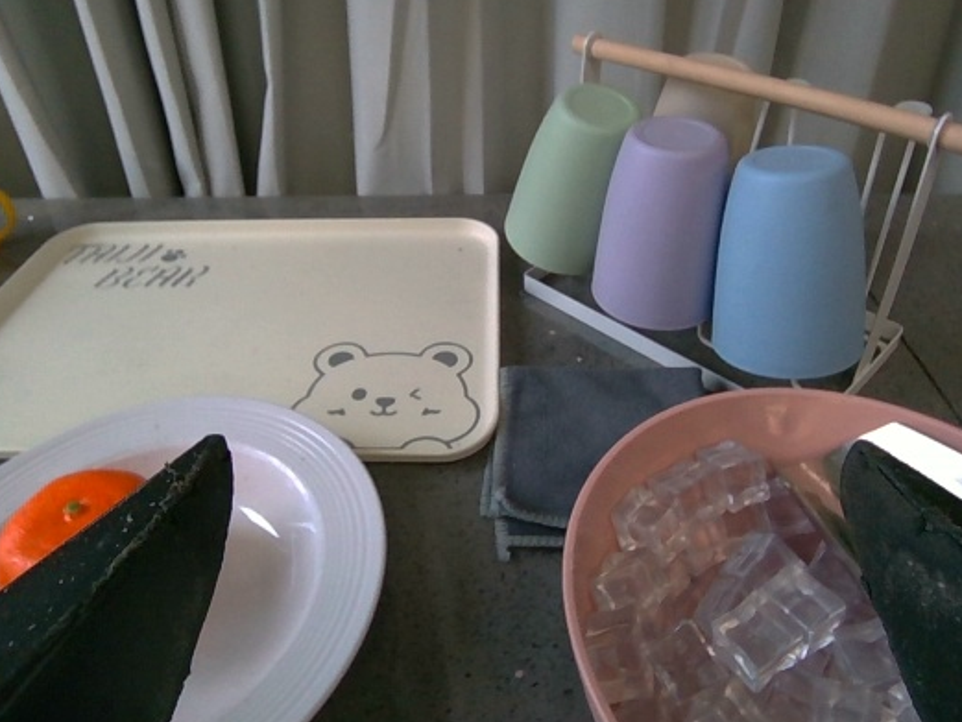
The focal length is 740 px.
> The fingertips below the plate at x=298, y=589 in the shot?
no
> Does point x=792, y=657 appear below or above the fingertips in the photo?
below
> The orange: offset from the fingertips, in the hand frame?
18.0 centimeters left, 16.4 centimeters down, 15.2 centimeters forward
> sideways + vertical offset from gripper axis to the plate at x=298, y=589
8.8 centimeters left, 20.8 centimeters down
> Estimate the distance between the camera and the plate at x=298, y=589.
32.7 centimeters
